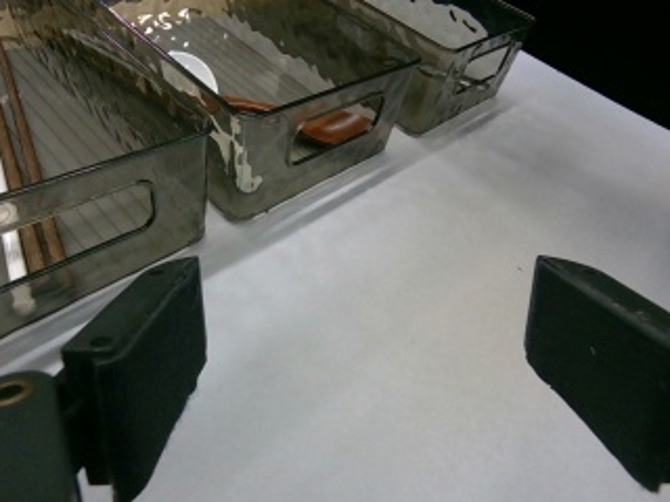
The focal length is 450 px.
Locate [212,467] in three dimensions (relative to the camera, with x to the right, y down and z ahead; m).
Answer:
(-0.050, 0.089, 0.184)

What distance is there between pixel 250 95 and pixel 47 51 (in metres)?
0.153

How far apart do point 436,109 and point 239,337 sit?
0.819 feet

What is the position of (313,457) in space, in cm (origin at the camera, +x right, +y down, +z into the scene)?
(-1.0, 8.9, 19.6)

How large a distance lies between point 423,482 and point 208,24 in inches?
16.72

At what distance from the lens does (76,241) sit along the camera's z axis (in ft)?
0.771

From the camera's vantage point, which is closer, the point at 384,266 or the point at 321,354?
the point at 321,354

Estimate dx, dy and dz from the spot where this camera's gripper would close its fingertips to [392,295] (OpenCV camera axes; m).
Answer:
(0.024, 0.020, 0.151)

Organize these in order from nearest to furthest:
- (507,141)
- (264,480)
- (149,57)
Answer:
(264,480) < (149,57) < (507,141)

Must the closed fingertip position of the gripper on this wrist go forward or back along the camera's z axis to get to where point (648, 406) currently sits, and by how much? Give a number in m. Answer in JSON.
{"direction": "back", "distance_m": 0.041}

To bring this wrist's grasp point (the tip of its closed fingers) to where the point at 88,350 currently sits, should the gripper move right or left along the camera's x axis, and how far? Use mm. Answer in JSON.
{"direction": "left", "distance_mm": 44}

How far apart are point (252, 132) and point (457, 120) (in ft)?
0.821

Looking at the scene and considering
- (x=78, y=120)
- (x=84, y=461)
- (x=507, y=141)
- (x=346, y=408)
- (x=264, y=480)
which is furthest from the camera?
(x=507, y=141)

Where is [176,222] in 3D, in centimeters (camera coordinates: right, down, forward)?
(-8.1, -1.4, 23.0)

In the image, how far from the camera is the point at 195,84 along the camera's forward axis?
0.226 metres

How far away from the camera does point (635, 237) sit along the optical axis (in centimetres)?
35.8

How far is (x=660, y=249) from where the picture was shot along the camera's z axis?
1.164ft

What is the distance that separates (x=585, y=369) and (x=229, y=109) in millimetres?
189

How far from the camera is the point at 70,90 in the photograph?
31.4 cm

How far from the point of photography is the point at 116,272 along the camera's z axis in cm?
22.1

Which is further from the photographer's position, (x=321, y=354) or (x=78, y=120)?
(x=78, y=120)

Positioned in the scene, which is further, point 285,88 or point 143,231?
point 285,88

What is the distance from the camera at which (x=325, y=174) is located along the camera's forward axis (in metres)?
0.309

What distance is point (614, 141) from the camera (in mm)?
459

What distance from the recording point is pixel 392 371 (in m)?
0.232

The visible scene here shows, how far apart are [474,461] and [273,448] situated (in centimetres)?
9.4

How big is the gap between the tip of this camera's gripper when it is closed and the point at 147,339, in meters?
0.057
